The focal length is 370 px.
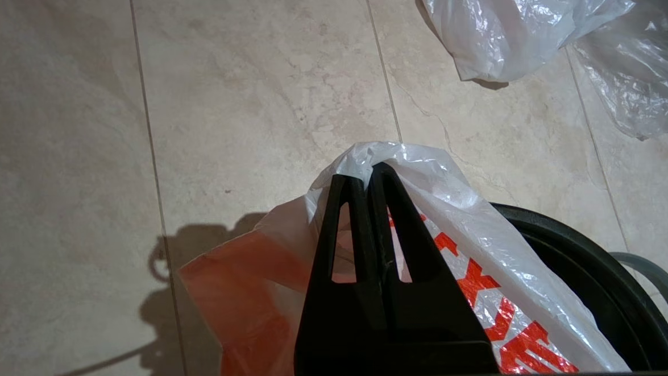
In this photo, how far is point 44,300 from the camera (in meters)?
0.37

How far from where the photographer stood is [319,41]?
494 mm

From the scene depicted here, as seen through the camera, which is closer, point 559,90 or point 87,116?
point 87,116

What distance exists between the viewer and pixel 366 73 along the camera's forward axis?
19.53 inches

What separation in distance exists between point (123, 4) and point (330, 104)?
0.28 meters

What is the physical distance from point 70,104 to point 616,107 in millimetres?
735

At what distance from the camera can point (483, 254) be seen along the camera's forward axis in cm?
13.5

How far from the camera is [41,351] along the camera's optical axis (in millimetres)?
360

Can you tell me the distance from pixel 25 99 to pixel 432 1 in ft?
1.71

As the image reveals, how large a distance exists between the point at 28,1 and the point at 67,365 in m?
0.41

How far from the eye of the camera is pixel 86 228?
1.282ft

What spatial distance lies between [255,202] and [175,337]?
0.548 feet

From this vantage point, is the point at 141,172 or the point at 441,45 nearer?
the point at 141,172

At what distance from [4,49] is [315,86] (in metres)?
0.35

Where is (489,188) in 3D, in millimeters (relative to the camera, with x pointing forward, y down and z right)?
(489, 0, 204)

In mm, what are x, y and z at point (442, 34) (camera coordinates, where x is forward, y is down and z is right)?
(515, -213, 150)

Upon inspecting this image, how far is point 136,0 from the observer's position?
1.487 ft

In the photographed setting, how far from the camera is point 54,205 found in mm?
388

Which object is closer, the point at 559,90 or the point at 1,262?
the point at 1,262

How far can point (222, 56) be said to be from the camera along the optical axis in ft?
1.51

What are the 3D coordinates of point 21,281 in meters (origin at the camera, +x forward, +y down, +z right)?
(0.368, 0.095, -0.318)
